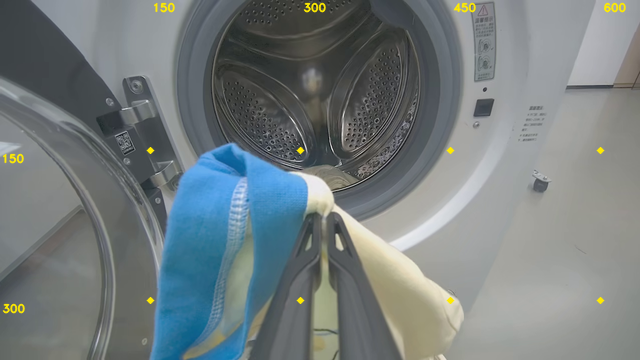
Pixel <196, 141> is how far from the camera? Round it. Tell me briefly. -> It's roughly 27cm from the lens.
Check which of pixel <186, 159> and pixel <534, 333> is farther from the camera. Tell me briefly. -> Pixel <534, 333>, I'd say.
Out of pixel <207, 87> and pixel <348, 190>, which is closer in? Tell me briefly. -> Pixel <207, 87>, I think.
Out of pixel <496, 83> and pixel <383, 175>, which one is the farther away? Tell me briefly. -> Pixel <383, 175>, I'd say.
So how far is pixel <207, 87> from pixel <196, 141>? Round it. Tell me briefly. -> Just about 6cm.
